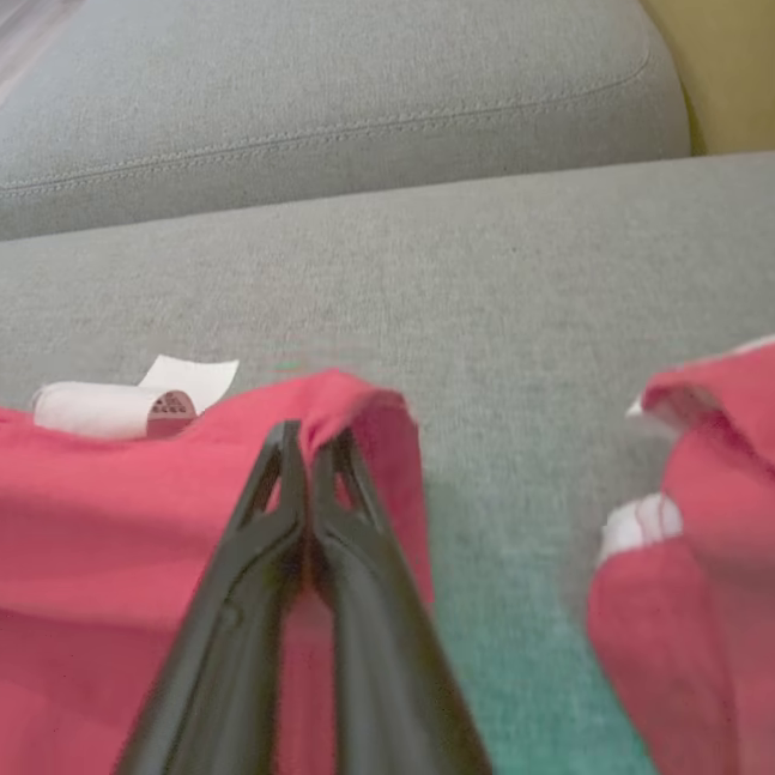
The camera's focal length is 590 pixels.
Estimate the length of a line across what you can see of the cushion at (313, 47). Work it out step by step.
Physical span ≈ 48.8 cm
Edge pixels: (20, 84), (640, 7)
Apparent span = sqrt((640 - 20)^2 + (84 - 7)^2) = 625 px
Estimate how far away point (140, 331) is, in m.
0.221
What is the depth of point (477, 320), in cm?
18.9
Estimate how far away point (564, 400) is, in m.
0.161
